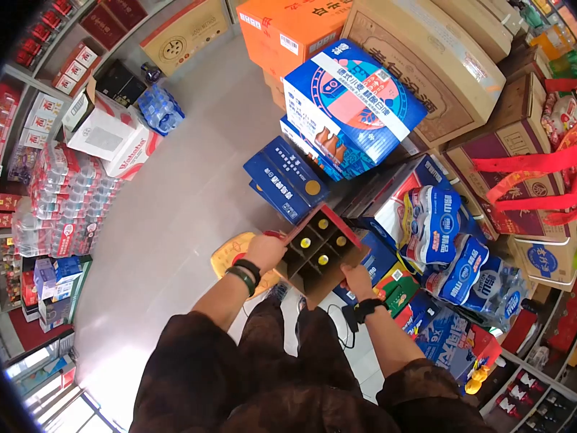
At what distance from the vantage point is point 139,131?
999 mm

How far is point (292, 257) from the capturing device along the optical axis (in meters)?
0.79

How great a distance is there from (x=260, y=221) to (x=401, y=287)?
2.594 feet

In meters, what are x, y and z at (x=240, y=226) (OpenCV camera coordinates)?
(-0.269, 0.058, 1.214)

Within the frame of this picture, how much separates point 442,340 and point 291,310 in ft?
2.41

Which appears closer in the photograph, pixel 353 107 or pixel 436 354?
pixel 353 107

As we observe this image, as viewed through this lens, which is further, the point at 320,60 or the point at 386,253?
the point at 386,253

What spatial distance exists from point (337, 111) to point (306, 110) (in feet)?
0.32

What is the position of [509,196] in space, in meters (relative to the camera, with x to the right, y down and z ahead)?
(0.586, -0.056, 0.367)

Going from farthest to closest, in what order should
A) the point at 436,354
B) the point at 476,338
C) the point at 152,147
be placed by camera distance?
the point at 152,147 > the point at 436,354 > the point at 476,338

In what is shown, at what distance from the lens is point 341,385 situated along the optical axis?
447 millimetres

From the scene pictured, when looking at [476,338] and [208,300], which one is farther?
[476,338]

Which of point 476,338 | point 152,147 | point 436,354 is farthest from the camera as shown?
point 152,147

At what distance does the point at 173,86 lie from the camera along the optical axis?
1167 millimetres

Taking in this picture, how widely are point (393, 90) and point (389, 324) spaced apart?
504 millimetres

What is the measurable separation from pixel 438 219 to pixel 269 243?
41.5 centimetres

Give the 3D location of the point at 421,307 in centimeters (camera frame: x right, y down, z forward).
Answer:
(46.2, 32.4, 62.7)

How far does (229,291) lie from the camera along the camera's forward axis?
36.5cm

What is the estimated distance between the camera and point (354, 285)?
1.605 feet

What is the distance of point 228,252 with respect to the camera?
3.136 feet

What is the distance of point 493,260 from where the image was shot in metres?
0.50

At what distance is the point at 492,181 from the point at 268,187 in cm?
72.5

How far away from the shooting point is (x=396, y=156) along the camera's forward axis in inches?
30.54
